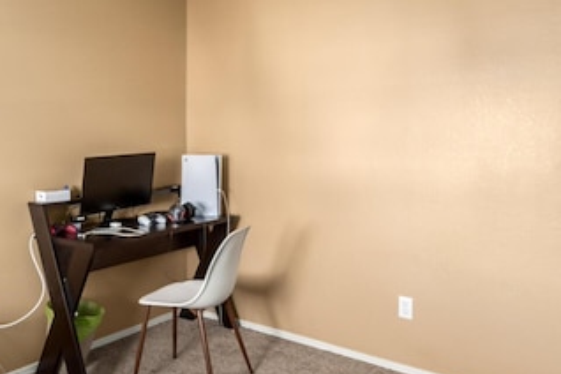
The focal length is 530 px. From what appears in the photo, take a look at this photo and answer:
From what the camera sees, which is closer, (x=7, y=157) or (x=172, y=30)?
(x=7, y=157)

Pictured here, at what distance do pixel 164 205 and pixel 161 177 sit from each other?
198 mm

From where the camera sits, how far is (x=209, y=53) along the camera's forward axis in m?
3.61

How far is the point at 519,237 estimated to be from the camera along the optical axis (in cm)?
273

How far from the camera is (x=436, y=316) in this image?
2.95m

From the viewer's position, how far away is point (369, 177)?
3.09 m

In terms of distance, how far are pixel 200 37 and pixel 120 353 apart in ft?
6.97

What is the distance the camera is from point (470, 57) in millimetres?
2764

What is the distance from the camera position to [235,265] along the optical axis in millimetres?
2668

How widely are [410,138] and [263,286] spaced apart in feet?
4.32

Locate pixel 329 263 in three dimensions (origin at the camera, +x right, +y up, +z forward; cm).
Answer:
(26, -44, 325)

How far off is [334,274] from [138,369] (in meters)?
1.22

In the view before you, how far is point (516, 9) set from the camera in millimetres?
2636

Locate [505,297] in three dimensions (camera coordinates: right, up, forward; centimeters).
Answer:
(103, -50, 278)

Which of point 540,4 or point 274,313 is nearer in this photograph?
point 540,4

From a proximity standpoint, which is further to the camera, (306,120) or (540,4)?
(306,120)

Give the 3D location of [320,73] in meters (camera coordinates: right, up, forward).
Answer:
(0.22, 0.68, 3.19)

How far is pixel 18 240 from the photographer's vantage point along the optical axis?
2645 millimetres

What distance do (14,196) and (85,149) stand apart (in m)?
0.52

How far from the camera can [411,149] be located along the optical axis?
9.70ft

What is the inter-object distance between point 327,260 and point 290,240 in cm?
27
